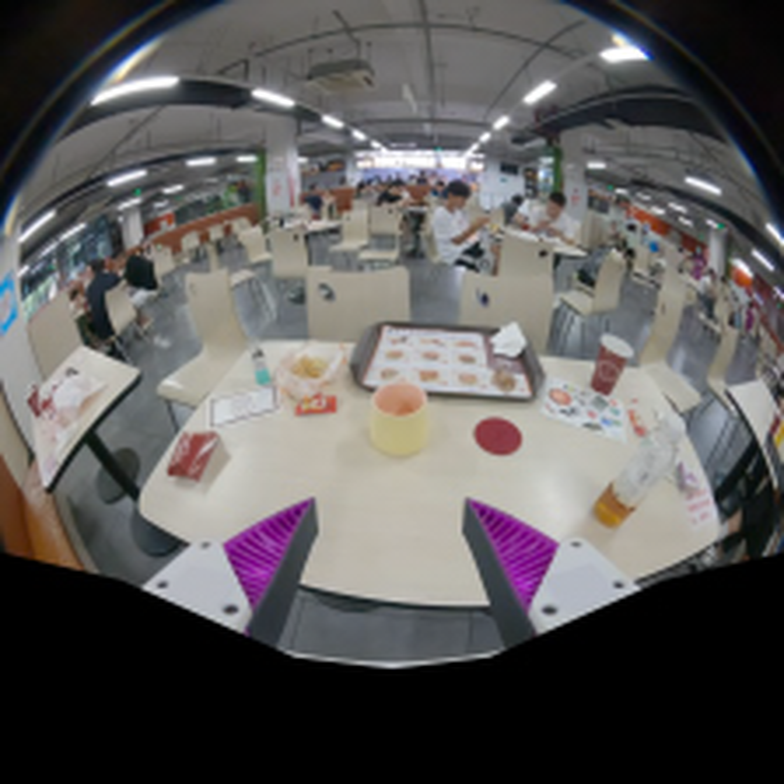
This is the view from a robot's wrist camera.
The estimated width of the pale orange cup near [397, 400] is 8.5 centimetres.
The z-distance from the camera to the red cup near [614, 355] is 53.9 centimetres.
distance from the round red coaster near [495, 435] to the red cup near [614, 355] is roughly 34.4 centimetres
